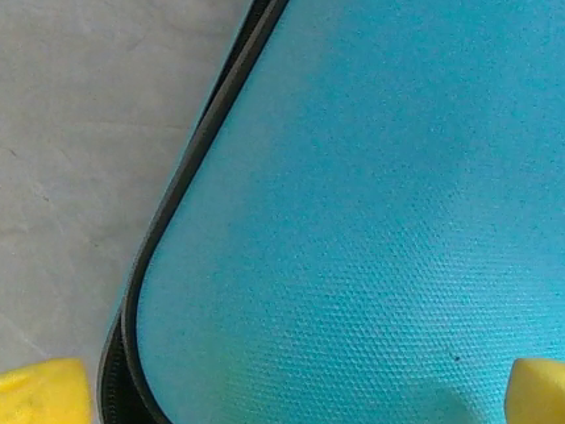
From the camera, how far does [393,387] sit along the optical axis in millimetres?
116

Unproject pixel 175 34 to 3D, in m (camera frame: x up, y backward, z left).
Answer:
(0.105, -0.302, 0.063)

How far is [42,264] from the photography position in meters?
0.258

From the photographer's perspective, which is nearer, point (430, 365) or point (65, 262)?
point (430, 365)

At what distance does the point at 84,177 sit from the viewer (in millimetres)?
271

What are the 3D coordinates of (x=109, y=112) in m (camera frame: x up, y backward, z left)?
(0.054, -0.281, 0.094)

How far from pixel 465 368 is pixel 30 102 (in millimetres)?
242

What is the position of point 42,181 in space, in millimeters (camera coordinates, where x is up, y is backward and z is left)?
(16, -262, 121)

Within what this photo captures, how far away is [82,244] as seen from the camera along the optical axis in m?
0.267

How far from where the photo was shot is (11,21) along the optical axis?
26.4 centimetres

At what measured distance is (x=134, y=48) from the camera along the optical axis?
11.44 inches

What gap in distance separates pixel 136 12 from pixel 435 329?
0.254 metres

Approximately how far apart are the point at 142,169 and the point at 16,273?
0.081 meters

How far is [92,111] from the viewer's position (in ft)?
0.908

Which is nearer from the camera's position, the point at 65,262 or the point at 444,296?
the point at 444,296

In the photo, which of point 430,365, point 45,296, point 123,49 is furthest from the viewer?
point 123,49

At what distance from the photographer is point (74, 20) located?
0.278 meters

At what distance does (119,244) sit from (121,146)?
0.053 meters

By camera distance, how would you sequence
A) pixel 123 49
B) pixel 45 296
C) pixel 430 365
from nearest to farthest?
pixel 430 365, pixel 45 296, pixel 123 49

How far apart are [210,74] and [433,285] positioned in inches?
8.92

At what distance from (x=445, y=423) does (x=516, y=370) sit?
0.033 m

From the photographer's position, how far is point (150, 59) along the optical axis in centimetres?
29.4

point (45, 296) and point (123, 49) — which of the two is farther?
point (123, 49)
